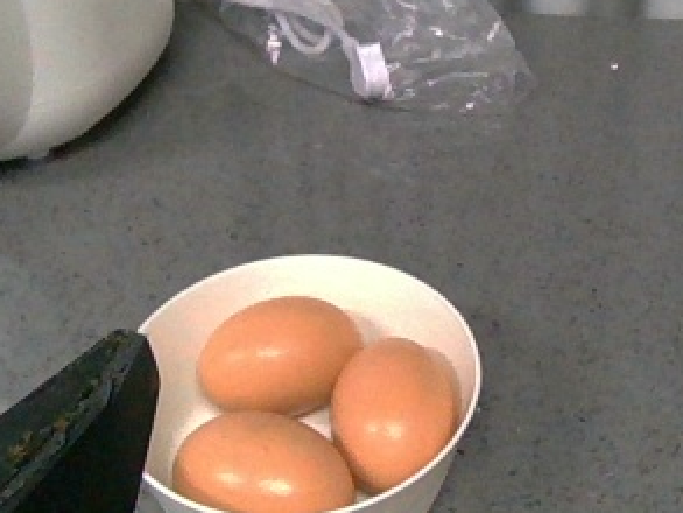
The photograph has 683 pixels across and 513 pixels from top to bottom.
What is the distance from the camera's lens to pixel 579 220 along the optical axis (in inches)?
17.85

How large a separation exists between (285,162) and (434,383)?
0.225 metres

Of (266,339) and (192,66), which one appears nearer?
(266,339)

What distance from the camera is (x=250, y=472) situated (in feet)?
0.941

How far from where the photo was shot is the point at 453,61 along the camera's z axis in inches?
21.78

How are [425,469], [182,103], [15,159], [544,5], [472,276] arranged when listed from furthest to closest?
[544,5], [182,103], [15,159], [472,276], [425,469]

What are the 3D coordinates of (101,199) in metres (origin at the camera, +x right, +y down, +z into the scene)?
(-0.121, -0.030, 0.486)

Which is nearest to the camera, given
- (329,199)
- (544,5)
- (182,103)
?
(329,199)

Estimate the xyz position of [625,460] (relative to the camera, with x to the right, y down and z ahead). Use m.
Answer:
(0.101, 0.073, 0.331)

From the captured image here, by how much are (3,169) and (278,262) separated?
0.229m

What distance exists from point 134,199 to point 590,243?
0.230 meters

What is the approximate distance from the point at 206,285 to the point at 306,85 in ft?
0.868

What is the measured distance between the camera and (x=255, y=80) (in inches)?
23.35

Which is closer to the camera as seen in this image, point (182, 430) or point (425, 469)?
point (425, 469)

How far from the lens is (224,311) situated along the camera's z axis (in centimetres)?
35.4

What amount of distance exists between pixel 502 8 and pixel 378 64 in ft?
0.650

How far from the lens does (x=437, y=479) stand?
29.7 centimetres

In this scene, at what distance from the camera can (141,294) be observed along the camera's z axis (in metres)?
0.423

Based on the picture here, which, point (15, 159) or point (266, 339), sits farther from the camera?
point (15, 159)

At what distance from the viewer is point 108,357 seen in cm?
9.6

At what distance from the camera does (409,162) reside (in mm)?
504

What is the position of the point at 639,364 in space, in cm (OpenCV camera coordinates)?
(12.0, 4.4, 36.9)
